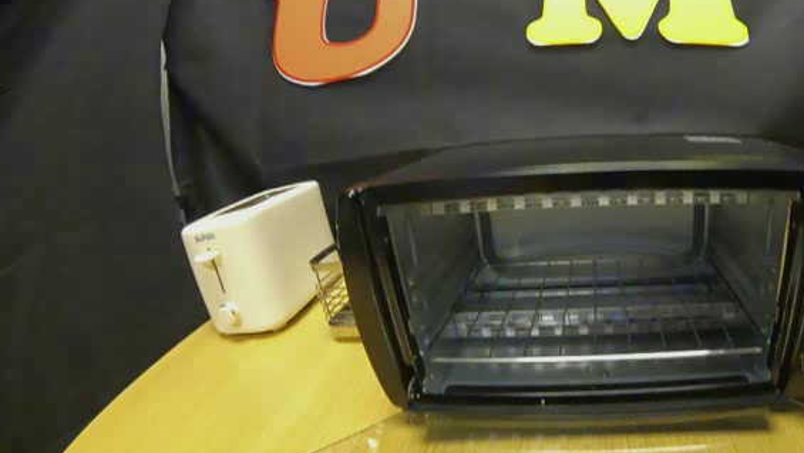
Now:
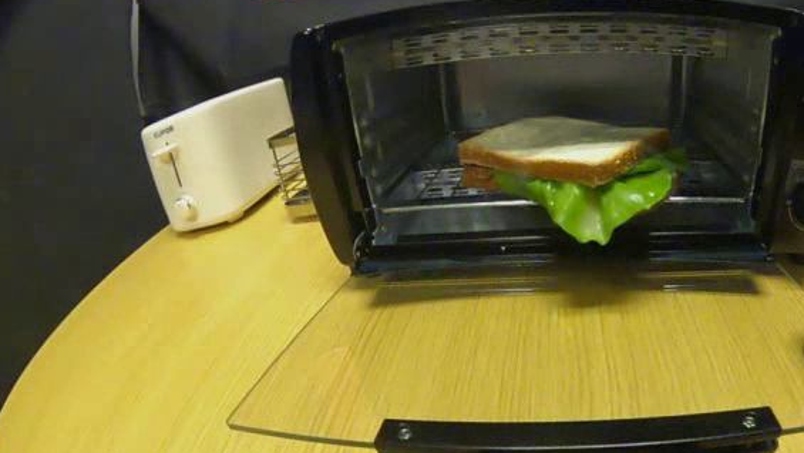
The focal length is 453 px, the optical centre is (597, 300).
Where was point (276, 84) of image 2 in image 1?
[313, 190]
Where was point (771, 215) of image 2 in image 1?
[786, 362]
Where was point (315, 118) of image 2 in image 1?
[365, 278]
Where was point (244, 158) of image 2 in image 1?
[284, 267]
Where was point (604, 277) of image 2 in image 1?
[632, 420]
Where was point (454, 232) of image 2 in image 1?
[497, 385]
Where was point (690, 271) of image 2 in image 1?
[711, 413]
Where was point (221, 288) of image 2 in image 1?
[272, 402]
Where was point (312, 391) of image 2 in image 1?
out of view
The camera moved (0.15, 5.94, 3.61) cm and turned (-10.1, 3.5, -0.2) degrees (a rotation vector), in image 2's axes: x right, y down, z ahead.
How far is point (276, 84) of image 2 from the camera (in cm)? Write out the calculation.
Same point in image 1: (313, 190)
Lens distortion: too large to triangulate
Depth by eye: about 42.6 cm
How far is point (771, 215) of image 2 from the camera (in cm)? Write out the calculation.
Same point in image 1: (786, 362)
Lens distortion: too large to triangulate
Depth by eye: about 27.0 cm
